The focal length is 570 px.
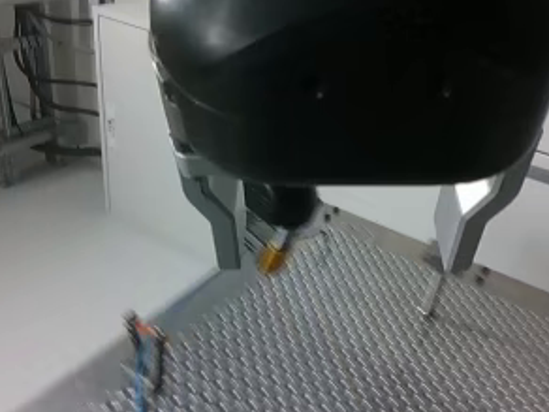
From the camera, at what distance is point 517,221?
1.185m

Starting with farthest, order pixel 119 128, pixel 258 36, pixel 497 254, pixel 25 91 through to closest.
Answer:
pixel 25 91 → pixel 119 128 → pixel 497 254 → pixel 258 36

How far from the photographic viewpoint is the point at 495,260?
1.244 m

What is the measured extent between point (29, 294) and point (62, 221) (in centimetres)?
38.5

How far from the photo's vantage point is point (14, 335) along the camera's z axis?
152.2 centimetres

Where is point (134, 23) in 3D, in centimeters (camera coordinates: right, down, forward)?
(-39.0, -50.9, 163.2)

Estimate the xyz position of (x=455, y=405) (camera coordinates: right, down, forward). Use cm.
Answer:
(18.5, 20.3, 57.2)

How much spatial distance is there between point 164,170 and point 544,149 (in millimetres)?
1103

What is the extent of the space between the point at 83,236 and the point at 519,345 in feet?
5.136

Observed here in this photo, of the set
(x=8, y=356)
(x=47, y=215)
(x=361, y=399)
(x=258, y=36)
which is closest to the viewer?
(x=258, y=36)

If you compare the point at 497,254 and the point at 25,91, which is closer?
the point at 497,254

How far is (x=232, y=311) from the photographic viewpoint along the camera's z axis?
65.8 centimetres

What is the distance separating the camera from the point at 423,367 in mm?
613

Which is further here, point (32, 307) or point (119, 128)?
point (119, 128)

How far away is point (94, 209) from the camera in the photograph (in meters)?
2.068

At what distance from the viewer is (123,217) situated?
6.566 ft

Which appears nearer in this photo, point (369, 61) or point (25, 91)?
point (369, 61)

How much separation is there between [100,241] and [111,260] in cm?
11.2

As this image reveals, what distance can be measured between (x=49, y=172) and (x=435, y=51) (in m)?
2.362

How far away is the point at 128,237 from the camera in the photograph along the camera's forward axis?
194.7 cm

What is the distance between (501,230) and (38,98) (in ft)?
5.626

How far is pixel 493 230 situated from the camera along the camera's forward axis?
1.220 meters

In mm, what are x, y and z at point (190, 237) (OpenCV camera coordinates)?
(-269, 103, 1851)
